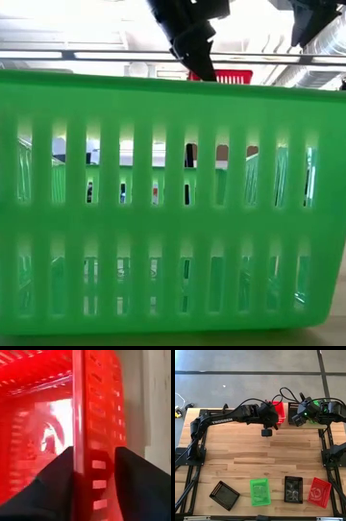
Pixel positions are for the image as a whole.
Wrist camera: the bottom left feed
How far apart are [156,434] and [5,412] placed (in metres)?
0.191

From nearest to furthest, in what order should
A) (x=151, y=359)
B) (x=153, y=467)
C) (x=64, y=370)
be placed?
(x=153, y=467) < (x=64, y=370) < (x=151, y=359)

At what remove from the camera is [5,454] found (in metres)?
0.223

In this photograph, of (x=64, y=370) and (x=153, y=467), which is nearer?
(x=153, y=467)

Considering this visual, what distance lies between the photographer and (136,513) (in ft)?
0.268

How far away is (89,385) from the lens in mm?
109

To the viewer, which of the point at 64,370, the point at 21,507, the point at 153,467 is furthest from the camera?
the point at 64,370

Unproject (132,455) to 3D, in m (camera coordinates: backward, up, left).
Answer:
(-0.096, -0.007, -0.017)

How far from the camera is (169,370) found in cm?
33.7

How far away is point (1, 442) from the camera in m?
0.228

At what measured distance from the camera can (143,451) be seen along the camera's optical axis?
0.335 metres

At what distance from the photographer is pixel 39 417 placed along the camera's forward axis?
209mm

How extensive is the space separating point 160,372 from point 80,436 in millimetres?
276

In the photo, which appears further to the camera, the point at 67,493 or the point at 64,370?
the point at 64,370

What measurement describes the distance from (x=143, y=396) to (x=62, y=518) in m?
0.307

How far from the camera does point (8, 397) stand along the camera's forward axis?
0.231m

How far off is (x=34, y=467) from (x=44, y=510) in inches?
5.84

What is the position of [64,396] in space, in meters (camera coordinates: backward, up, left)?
(-0.199, 0.031, 0.016)

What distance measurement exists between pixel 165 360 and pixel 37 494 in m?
0.321

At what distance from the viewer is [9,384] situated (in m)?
0.217

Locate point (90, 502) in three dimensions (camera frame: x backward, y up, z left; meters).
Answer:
(-0.098, -0.024, -0.002)

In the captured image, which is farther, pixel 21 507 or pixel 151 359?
pixel 151 359

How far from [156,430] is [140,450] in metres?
0.033
